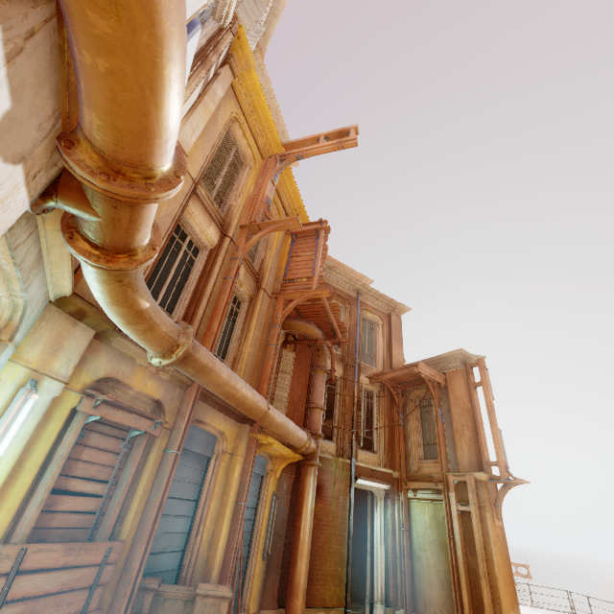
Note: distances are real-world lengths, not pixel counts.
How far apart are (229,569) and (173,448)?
10.4 feet

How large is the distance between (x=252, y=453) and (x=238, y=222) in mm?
6020

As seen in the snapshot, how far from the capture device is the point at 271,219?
8.39 m

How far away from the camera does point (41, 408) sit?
346 cm

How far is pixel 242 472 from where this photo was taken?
7.33 metres

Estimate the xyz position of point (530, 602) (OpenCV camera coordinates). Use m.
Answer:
(50.18, 66.58, 69.06)

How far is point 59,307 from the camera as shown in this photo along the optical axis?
367cm

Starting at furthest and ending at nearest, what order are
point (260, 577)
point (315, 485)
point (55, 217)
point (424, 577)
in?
point (424, 577) > point (315, 485) > point (260, 577) > point (55, 217)

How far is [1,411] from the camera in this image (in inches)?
123

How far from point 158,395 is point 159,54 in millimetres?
5163

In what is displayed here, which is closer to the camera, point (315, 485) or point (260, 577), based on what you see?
point (260, 577)

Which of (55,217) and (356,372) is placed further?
(356,372)

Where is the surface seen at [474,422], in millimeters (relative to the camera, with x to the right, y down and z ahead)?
(6297, 4348, 11547)

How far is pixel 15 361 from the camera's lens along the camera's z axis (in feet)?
10.6

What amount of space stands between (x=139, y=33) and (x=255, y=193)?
27.2 ft

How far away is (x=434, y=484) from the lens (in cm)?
1112

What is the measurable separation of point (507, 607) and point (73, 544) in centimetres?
1120

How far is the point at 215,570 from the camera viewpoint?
6.21m

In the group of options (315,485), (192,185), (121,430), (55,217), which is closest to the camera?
(55,217)

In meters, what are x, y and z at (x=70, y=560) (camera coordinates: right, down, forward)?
(-2.94, 3.15, 3.82)

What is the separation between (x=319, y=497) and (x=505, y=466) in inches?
243

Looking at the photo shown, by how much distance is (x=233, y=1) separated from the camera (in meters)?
6.80

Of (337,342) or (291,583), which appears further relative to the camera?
(337,342)
